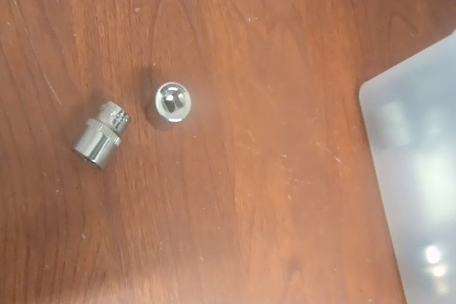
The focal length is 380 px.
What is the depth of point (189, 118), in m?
0.188
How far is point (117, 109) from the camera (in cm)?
16.2
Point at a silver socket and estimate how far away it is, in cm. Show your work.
Location: (95, 147)
Edges: (88, 161), (118, 105)
Span in the image = √((118 - 88)² + (161 - 105)²) = 64 px
Real span ≈ 2.6 cm
Distance = focal length × real span / span in the image = 380 × 2.6 / 64 = 15.4 cm
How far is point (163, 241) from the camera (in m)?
0.179
